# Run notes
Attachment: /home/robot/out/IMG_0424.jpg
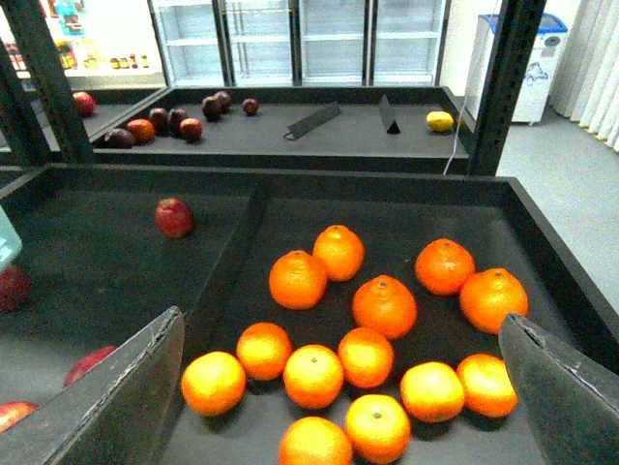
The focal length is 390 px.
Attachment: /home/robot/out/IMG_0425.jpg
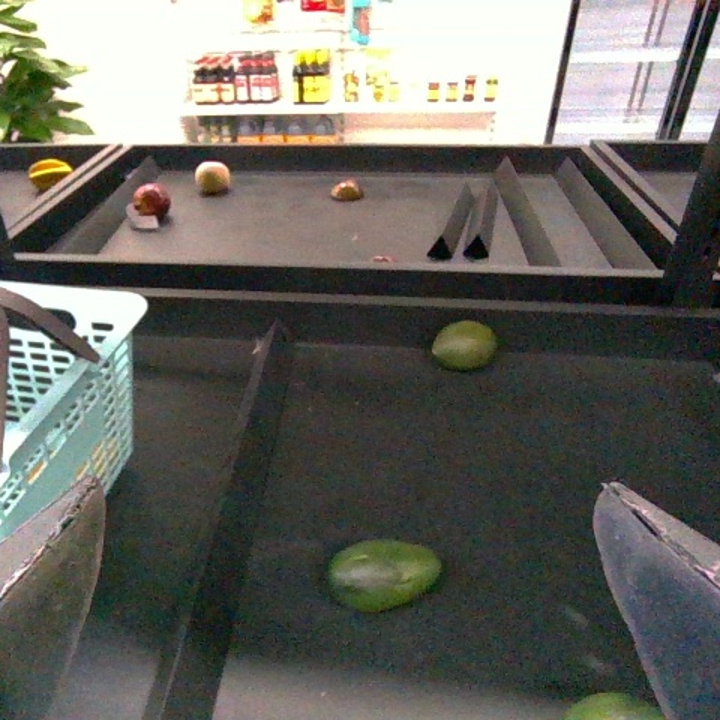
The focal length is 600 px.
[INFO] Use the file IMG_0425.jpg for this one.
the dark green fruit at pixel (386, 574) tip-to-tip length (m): 0.10
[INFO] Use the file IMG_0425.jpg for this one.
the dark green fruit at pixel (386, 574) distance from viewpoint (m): 0.51
